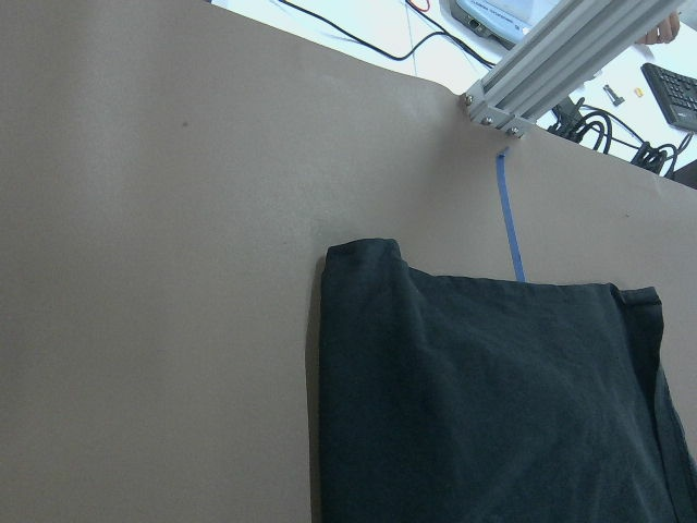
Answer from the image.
Q1. Along the viewing direction, how far away is the spot at pixel (611, 432)? [centimeters] Answer in a sentence.
A1. The depth is 38.1 centimeters.

Q2. How long would a straight line from the aluminium post @ (566, 55) to the spot at pixel (484, 173) be? [centimeters] Answer in a sentence.
A2. I'd say 11.2 centimeters.

Q3. Is the aluminium post @ (566, 55) nearer than 30 centimeters to the camera or not?
A3. nope

Q4. What is the true 3D distance from the spot at pixel (560, 67) to the spot at pixel (80, 429)? [centimeters] Answer in a sentence.
A4. That's roughly 41.5 centimeters.

Q5. I'm trying to figure out if the spot at pixel (590, 173) or the spot at pixel (484, 173) is closer to the camera. Which? Answer in a sentence.
A5. The spot at pixel (484, 173) is closest.

Q6. Estimate the camera's range to the spot at pixel (80, 429). [centimeters] Tell me briefly.
A6. Roughly 23.3 centimeters from the viewpoint.

Q7. Depth-wise, the spot at pixel (562, 246) or the spot at pixel (64, 390): which comes first? Answer in a sentence.
A7. The spot at pixel (64, 390) is the nearer one.

